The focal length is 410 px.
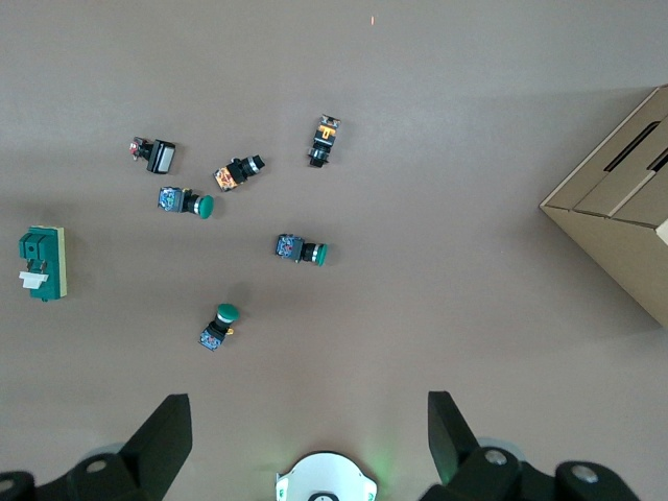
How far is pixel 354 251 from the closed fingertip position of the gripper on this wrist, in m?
0.514

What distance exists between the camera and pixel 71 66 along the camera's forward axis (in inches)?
24.45

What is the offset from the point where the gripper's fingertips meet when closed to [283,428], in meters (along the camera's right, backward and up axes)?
(-0.088, -0.583, -0.267)

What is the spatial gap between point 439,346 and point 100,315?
59.9cm

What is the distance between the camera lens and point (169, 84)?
62.3cm

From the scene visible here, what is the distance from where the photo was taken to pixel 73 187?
0.660 meters

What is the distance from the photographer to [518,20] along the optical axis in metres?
0.593

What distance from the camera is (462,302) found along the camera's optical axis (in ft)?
2.253

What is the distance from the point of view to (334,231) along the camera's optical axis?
2.185 ft

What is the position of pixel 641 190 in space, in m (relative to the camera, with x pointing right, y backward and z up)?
(0.354, -0.465, 0.072)

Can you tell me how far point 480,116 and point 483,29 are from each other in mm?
124

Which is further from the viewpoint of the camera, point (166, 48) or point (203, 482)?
point (203, 482)

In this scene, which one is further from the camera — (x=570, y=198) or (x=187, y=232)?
(x=187, y=232)

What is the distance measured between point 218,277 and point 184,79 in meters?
0.318

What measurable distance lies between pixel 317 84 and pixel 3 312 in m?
0.678

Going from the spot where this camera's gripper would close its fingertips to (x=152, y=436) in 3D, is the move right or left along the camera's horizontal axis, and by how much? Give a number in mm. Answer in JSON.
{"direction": "left", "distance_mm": 44}

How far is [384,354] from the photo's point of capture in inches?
27.96

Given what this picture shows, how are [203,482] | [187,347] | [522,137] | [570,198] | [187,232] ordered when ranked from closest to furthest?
[570,198] → [522,137] → [187,232] → [187,347] → [203,482]

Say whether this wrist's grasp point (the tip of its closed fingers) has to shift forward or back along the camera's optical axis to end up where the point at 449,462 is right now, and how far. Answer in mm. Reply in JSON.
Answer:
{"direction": "back", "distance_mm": 42}

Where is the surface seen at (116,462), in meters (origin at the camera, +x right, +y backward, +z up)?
(-0.058, -0.105, -0.056)

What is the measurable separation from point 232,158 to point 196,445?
53.7 cm

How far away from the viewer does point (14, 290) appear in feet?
2.303

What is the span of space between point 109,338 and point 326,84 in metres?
0.577

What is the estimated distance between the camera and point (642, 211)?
0.440m

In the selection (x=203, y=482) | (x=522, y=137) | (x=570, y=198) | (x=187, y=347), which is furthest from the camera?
(x=203, y=482)

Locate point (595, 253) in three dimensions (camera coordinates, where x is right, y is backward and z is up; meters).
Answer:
(0.404, -0.624, -0.001)

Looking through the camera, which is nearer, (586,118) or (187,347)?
(586,118)
